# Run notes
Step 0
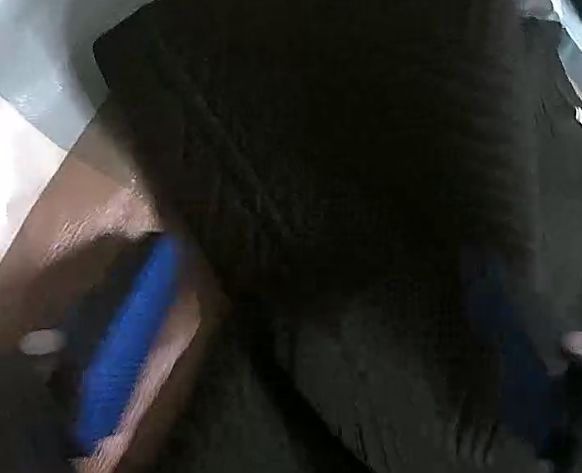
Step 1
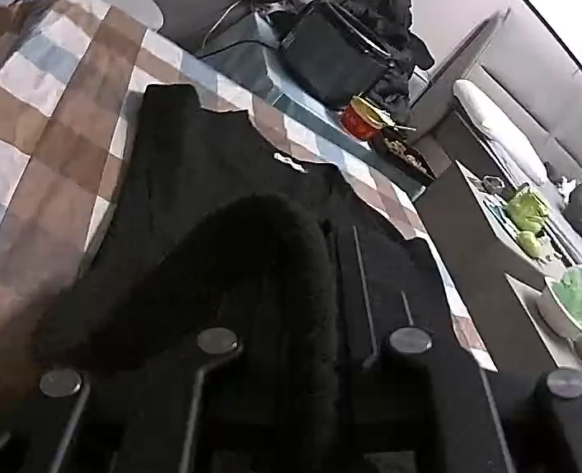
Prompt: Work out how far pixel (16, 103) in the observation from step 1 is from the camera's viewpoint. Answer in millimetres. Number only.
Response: 397

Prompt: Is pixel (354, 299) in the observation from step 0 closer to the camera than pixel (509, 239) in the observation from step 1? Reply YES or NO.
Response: YES

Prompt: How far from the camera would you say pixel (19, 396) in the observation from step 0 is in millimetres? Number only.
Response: 64

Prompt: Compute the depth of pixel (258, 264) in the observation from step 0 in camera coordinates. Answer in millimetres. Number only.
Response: 140

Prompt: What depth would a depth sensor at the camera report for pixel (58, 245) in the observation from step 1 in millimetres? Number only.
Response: 344

